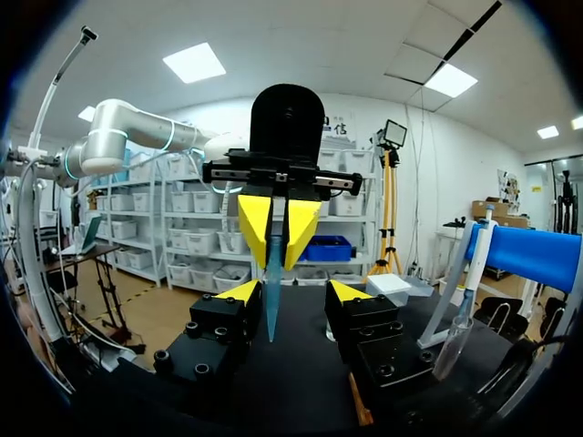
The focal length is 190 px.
- From the camera, how far is the spot at pixel 385,60 in m? Answer in JSON.
- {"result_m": 1.42}
- Range to the spot at pixel 310,336 in m? Answer in JSON.
- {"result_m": 0.37}
- Please report the distance between the lens and the spot at pixel 354,244. Use m. Answer in JSON.
- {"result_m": 2.29}
- I'd like the distance from the camera to the spot at pixel 324,94. Use m. Answer in JSON.
- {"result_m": 2.29}
- Which one is farther, camera-wise: the spot at pixel 386,118 or the spot at pixel 368,161? Answer in JSON.
- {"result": "spot at pixel 386,118"}
- Estimate the camera's range to the spot at pixel 435,237. Use m. Answer in JSON.
- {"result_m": 2.23}
